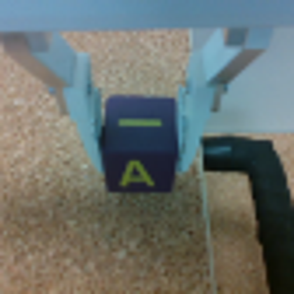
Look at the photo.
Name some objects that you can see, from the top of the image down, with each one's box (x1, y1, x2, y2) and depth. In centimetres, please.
1. white board: [206, 28, 294, 133]; 55.2 cm
2. black curved tube: [203, 136, 294, 294]; 28.9 cm

